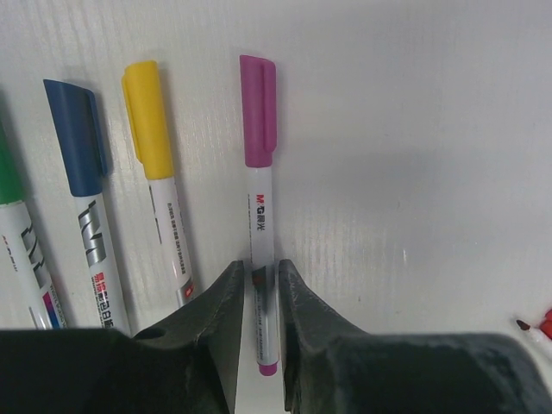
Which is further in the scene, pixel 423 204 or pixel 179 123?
pixel 423 204

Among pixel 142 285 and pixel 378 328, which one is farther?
pixel 378 328

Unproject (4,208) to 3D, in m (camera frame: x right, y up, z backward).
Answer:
(-0.104, 0.001, -0.125)

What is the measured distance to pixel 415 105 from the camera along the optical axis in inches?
5.51

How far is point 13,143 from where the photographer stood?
12.6 centimetres

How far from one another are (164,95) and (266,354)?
12.0 centimetres

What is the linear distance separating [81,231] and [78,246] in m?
0.012

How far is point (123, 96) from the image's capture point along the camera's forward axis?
12.6 cm

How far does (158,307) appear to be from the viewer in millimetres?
151

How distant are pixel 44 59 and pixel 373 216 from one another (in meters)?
0.143

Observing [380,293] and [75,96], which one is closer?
[75,96]

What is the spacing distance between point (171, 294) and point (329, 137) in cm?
9.8

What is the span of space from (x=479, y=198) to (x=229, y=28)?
132mm

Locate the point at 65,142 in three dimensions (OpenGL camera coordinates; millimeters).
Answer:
(-77, 24, -119)

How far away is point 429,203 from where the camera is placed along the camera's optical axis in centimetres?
15.3

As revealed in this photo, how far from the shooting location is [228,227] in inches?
5.71

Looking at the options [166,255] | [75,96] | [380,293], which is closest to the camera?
[75,96]

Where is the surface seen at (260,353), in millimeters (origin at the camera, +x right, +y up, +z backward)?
(-10, -67, -156)

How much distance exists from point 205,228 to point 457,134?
117 mm

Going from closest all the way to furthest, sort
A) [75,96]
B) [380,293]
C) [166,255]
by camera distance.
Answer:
[75,96] → [166,255] → [380,293]

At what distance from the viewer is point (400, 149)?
0.144 metres

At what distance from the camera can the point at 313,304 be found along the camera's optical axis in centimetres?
9.4

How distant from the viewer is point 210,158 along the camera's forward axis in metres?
0.136
